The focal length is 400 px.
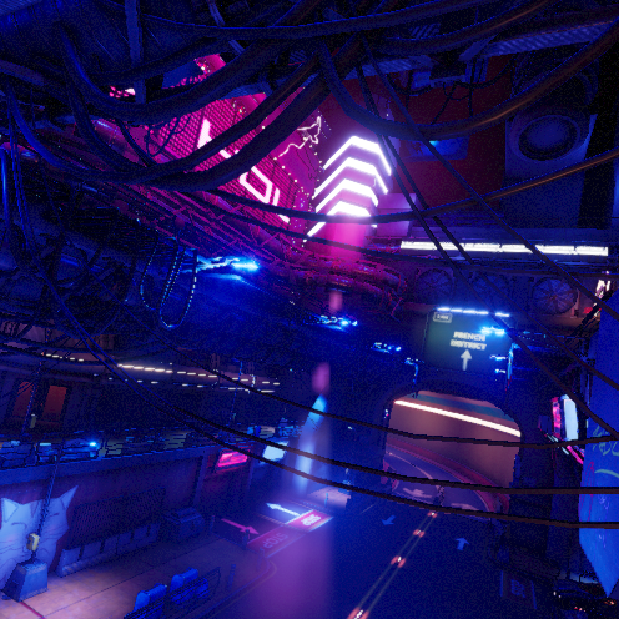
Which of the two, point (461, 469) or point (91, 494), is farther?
point (461, 469)

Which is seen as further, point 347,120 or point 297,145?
point 347,120

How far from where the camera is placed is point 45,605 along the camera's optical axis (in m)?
14.6

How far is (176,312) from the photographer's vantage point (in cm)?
1395

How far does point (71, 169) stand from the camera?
17.4 feet

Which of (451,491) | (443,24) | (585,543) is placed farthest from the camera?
(451,491)

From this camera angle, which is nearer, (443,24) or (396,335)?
(443,24)

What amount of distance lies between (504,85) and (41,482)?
191ft

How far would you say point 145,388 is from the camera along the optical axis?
3860 millimetres

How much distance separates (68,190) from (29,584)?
52.3ft

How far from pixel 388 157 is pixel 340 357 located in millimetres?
22270

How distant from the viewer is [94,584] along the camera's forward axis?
1627 cm

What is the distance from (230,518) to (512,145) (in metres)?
37.6

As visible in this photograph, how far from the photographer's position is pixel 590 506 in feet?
27.8

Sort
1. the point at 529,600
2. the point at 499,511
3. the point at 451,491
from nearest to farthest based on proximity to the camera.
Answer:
the point at 529,600, the point at 499,511, the point at 451,491

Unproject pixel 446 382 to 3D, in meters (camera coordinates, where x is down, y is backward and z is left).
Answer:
(7.19, -37.75, -13.33)

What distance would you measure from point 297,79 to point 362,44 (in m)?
0.67

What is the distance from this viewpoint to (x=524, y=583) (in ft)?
76.5

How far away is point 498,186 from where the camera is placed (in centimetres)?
4632

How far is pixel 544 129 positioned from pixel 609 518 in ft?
116

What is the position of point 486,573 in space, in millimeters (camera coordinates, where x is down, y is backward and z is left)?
(16869, -23855, -11275)

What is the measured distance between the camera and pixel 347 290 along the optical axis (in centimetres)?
3176

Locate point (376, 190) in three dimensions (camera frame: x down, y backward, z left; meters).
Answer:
(-13.05, -44.94, -7.52)
